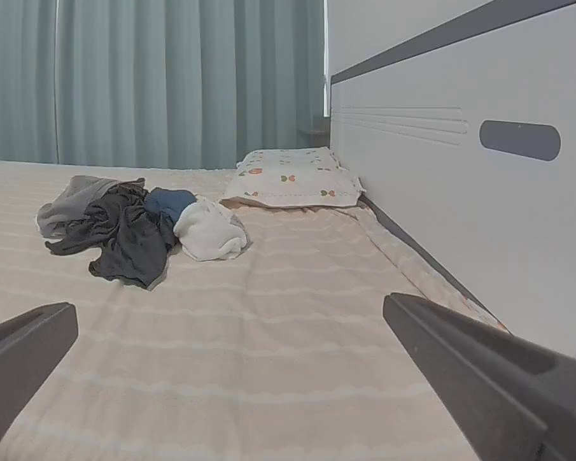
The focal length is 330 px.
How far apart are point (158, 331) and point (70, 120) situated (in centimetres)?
190.1

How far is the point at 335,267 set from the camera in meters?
0.66

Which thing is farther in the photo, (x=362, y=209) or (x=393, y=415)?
(x=362, y=209)

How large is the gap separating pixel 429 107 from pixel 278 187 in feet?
1.66

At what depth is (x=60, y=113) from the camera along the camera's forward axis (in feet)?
5.49

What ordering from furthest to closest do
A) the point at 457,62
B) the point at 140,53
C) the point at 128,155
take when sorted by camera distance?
the point at 128,155, the point at 140,53, the point at 457,62

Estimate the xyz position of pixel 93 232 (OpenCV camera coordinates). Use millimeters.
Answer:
(-440, 24, 682)

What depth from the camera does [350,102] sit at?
1170 millimetres

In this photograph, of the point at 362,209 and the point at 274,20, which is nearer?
the point at 362,209

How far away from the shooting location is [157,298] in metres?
0.51

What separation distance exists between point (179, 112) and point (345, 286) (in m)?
1.56

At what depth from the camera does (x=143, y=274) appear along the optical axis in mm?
554

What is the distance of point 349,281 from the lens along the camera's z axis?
24.01 inches

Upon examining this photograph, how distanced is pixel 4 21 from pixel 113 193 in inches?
79.82

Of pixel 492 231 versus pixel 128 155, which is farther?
pixel 128 155

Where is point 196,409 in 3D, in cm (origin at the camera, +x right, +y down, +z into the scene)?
(-8.6, 19.1, 33.1)

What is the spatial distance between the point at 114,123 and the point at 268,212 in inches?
53.97

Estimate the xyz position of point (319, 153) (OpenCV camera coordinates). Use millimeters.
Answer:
(141, -327, 1415)

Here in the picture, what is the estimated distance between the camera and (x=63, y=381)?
1.057ft

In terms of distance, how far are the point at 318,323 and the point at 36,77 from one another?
7.334 feet

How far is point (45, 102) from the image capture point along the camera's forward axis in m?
1.64

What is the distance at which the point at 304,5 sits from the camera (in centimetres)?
160.1

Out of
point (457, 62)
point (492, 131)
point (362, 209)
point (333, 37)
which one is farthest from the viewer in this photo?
point (333, 37)
